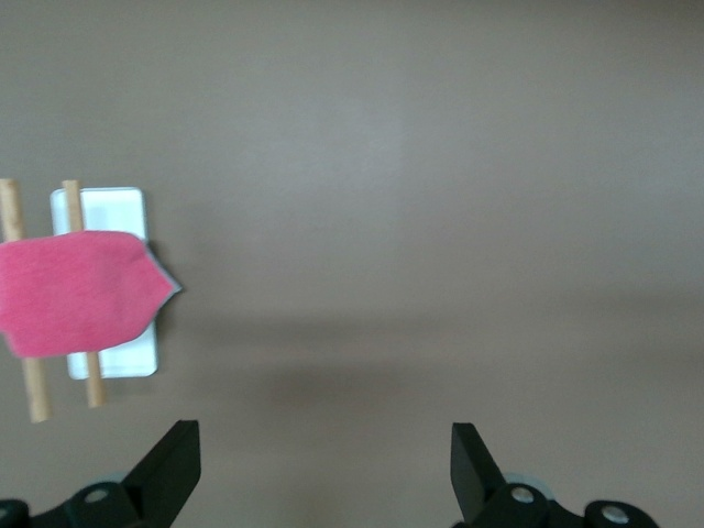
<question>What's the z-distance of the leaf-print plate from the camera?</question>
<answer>The camera can't see the leaf-print plate from here.</answer>
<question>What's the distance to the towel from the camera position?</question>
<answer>43.7 cm, roughly.</answer>
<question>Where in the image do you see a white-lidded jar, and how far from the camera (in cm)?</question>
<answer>I can't spot any white-lidded jar.</answer>
